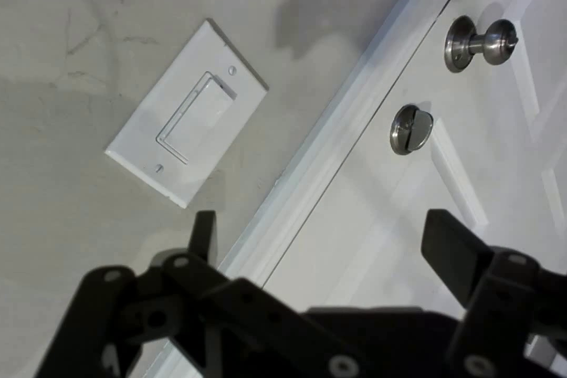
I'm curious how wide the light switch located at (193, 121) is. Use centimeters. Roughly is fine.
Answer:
3 centimeters
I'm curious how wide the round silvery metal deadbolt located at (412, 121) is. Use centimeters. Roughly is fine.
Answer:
5 centimeters
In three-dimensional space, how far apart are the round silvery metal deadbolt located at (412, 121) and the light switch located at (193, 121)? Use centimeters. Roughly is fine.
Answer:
30 centimeters
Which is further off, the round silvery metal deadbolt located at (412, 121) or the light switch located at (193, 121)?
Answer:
The round silvery metal deadbolt
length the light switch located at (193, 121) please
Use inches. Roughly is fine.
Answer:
3 inches
